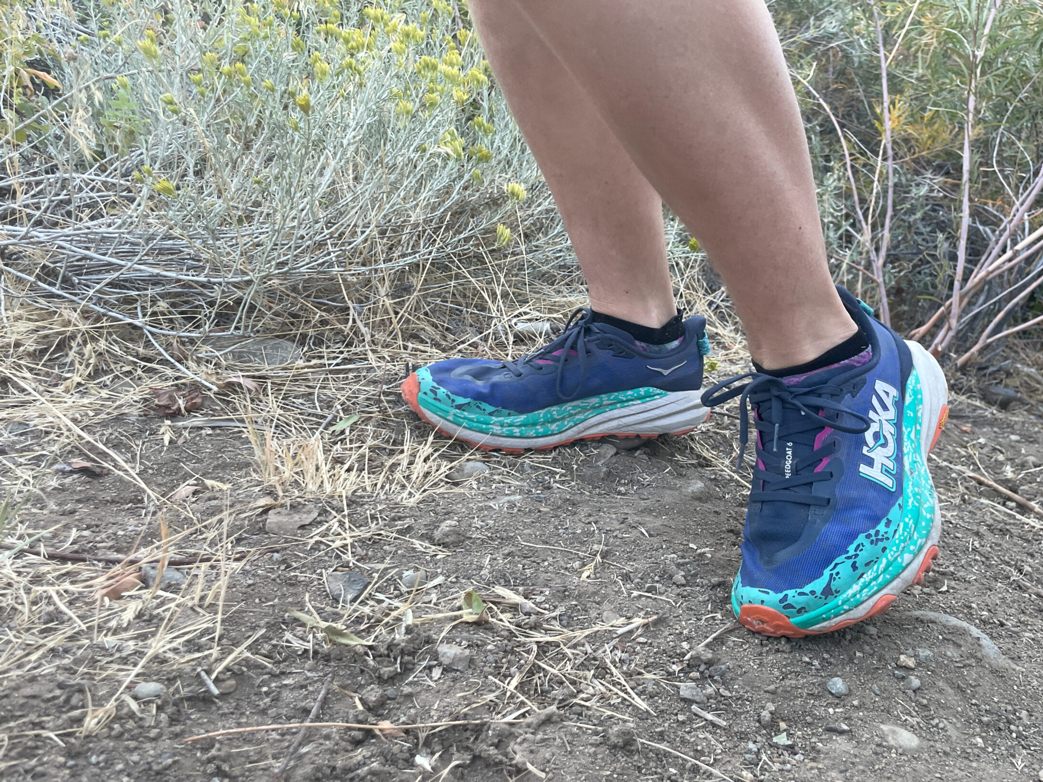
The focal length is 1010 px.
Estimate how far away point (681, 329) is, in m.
0.91
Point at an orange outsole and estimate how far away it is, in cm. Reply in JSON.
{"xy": [415, 390], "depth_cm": 90.4}
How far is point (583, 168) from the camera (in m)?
0.84
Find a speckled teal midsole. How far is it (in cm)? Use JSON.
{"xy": [562, 417], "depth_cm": 89.5}
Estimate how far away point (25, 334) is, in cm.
98.1
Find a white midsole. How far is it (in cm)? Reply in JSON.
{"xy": [600, 424], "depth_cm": 89.9}
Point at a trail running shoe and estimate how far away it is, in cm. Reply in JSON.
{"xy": [838, 484], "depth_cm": 71.2}
